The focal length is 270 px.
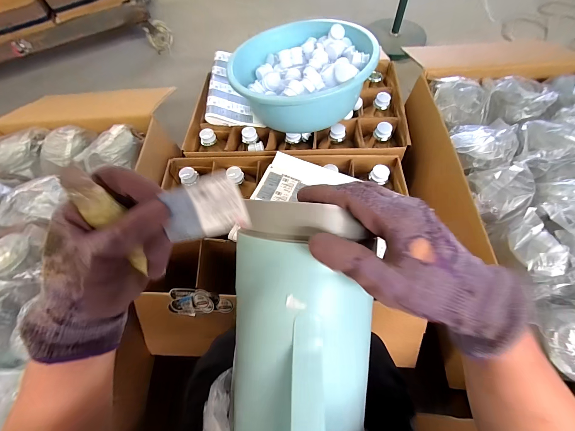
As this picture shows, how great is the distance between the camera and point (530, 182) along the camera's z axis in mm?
536

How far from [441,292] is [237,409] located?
20.5 centimetres

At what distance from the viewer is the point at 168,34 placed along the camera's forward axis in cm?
150.8

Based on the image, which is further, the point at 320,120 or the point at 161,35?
the point at 161,35

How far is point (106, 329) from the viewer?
0.22 metres

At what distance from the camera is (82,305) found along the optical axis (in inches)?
7.39

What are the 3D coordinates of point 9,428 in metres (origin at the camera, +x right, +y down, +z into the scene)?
(-0.218, 0.168, 0.210)

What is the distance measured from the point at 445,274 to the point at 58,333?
0.27 metres

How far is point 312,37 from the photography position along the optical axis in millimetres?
732

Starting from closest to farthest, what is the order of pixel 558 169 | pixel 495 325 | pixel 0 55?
pixel 495 325 → pixel 558 169 → pixel 0 55

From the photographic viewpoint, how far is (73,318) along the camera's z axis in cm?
19.3

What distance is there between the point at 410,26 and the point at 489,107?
0.92m

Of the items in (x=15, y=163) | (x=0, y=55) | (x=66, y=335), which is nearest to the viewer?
(x=66, y=335)

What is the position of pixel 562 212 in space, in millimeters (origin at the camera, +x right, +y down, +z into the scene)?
(511, -5, 496)

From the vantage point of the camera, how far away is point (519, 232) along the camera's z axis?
0.49 metres

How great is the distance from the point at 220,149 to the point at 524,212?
0.71m

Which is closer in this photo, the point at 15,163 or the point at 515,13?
the point at 15,163

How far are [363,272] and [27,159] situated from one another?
870 millimetres

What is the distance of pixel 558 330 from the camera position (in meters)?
0.41

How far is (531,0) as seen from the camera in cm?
139.9

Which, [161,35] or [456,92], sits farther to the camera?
[161,35]

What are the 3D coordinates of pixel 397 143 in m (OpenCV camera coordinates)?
(0.313, -0.205, 0.758)

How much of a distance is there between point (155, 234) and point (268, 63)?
2.374ft
